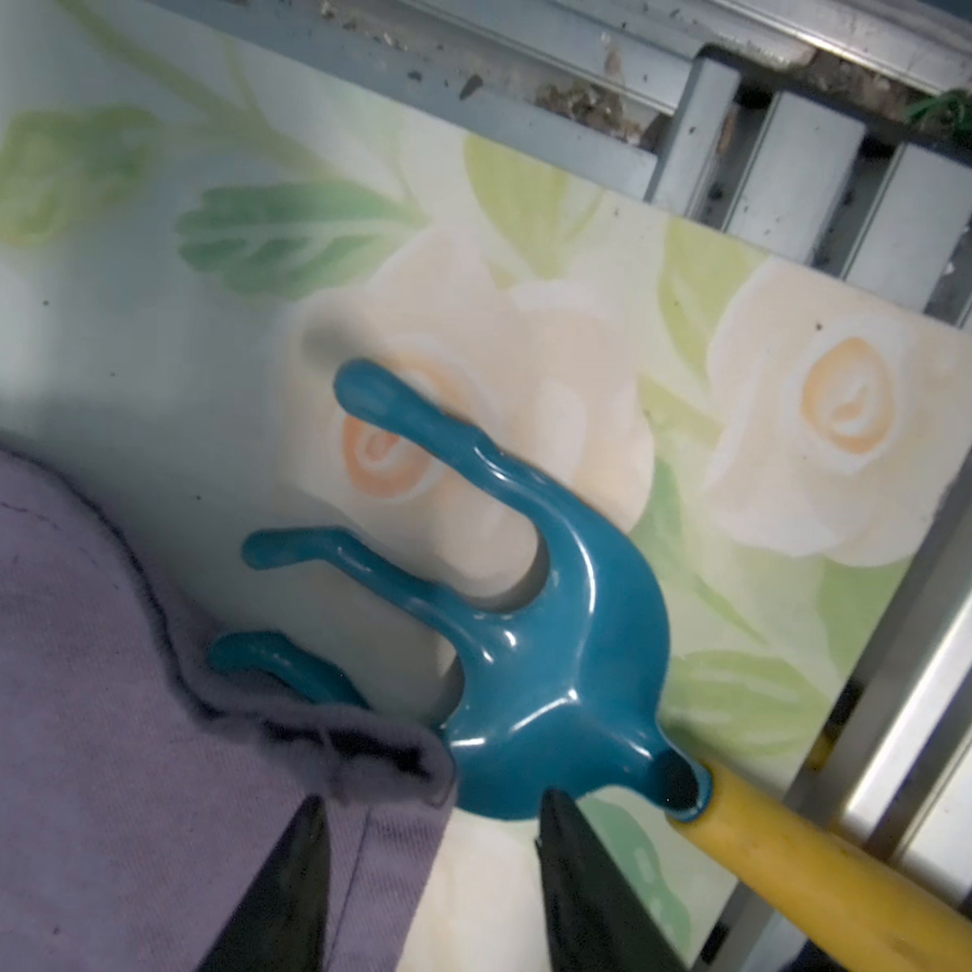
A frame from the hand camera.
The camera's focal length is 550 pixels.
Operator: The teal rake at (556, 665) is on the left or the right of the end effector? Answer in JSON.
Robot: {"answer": "right"}
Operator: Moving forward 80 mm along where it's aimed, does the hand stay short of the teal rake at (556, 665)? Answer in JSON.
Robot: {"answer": false}
